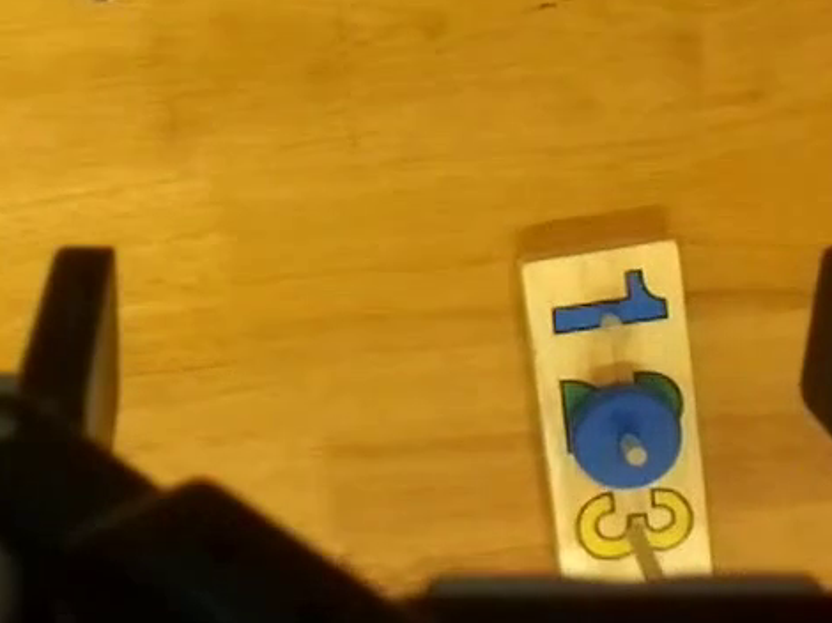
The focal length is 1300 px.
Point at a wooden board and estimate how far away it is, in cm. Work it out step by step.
Position in the image: (602, 298)
Endpoints: (539, 425), (696, 404)
Size in pixels = sqrt((696 - 539)^2 + (425 - 404)^2) = 158 px
Physical size: about 5.5 cm
Distance = focal length * physical size / size in pixels = 1300 * 5.5 / 158 = 45.3 cm
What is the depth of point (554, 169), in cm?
45.8
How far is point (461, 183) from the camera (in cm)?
46.1
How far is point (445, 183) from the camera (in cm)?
46.2
